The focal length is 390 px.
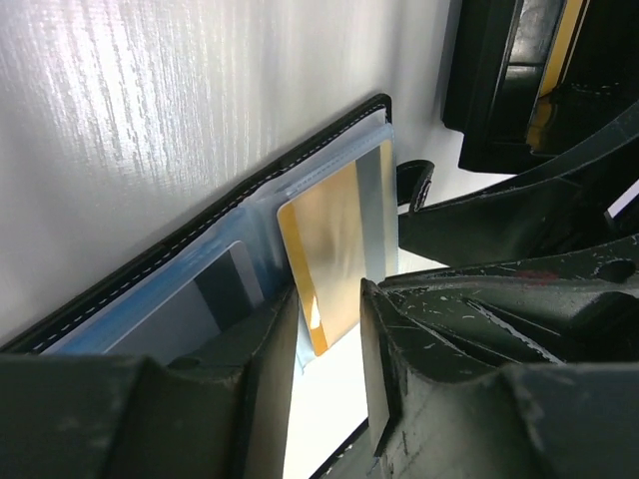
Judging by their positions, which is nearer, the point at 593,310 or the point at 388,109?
the point at 593,310

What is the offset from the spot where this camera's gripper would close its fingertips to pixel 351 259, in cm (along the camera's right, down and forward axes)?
(1.0, -1.1, 1.4)

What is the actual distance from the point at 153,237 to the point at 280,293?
44 mm

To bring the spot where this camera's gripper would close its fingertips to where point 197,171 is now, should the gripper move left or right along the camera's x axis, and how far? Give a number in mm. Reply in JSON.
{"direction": "left", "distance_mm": 34}

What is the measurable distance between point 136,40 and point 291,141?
0.053 m

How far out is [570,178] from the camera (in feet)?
0.490

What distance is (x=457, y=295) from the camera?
0.455ft

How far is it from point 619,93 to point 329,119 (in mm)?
238

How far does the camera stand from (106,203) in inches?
3.42

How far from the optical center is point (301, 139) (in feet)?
0.415

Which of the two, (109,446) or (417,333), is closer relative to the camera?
(109,446)

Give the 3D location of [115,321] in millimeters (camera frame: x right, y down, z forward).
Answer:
(-50, 19, 92)

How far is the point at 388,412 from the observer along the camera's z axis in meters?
0.069

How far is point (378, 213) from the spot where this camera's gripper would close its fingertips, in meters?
0.040

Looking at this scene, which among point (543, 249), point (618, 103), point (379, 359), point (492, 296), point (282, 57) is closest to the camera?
point (379, 359)

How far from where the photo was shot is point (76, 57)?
0.239 feet

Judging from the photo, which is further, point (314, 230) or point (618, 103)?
point (618, 103)

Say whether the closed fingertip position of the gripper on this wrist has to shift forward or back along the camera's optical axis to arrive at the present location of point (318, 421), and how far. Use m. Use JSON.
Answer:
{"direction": "forward", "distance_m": 0.074}

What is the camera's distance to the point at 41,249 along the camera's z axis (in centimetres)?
8.0

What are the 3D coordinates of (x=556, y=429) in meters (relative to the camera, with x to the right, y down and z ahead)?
(0.018, 0.015, 0.030)

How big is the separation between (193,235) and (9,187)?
41 mm

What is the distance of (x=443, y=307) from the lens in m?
0.143

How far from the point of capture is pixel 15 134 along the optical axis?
0.070 metres

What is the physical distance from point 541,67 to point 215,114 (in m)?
0.130

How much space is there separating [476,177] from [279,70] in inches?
7.83

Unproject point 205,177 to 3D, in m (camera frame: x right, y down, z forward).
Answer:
(-0.032, -0.017, 0.104)

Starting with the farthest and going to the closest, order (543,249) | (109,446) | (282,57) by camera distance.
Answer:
(543,249) → (282,57) → (109,446)
